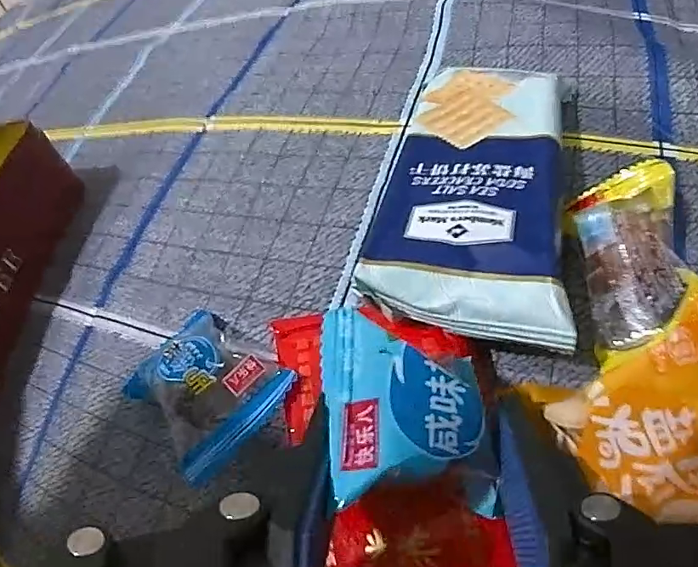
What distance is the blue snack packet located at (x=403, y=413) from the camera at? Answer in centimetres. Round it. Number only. 10
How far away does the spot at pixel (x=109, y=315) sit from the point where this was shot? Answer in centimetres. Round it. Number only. 20
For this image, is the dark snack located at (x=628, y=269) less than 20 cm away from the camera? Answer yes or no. yes
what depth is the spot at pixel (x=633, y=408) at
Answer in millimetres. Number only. 103
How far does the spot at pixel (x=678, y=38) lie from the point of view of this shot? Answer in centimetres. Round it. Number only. 20
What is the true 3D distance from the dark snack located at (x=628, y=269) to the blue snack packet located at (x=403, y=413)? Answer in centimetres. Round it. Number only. 8
